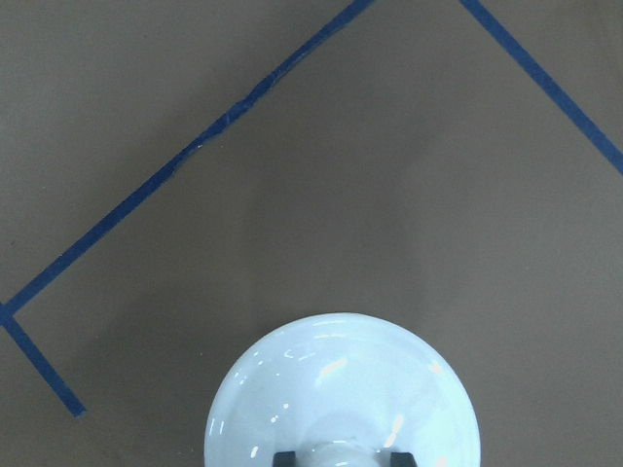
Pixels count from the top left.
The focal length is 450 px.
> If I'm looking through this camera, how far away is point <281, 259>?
0.312 m.
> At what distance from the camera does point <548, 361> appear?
0.298 m.
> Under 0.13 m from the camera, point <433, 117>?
No.
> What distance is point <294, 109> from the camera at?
0.315 m.
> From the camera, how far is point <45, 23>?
0.331 m.
